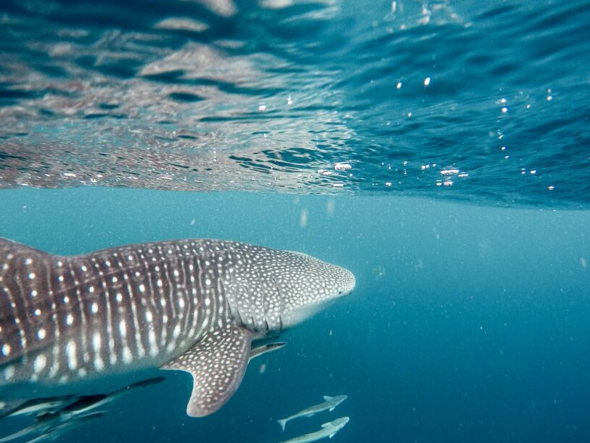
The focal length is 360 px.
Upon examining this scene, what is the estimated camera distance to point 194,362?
5494mm

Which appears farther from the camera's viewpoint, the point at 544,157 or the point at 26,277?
the point at 544,157

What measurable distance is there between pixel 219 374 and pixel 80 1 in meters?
6.02

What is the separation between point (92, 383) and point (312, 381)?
16.2 metres

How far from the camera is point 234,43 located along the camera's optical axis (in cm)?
681

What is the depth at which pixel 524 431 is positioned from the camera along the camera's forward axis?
24.0 metres

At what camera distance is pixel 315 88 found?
29.0 feet

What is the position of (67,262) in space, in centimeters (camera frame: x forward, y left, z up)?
(509, 333, -60)

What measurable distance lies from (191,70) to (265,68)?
5.47 feet

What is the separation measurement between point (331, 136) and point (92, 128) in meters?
8.33

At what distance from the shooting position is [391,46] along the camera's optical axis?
6910mm

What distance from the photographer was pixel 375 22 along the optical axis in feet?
20.1

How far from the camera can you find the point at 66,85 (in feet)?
27.9

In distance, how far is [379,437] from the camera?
18.4 meters

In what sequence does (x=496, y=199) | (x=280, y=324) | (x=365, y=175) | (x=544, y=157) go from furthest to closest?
(x=496, y=199)
(x=365, y=175)
(x=544, y=157)
(x=280, y=324)

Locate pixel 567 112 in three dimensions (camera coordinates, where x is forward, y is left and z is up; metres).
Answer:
(9.68, -6.99, 2.83)

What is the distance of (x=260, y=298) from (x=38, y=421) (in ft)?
12.4

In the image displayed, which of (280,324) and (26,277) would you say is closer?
(26,277)

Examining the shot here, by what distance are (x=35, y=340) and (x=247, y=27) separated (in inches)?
228

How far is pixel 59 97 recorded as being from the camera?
930cm

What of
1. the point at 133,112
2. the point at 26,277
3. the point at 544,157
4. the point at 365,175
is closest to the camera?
the point at 26,277

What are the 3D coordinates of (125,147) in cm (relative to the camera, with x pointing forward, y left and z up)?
(1475, 717, 314)

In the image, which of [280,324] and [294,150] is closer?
[280,324]
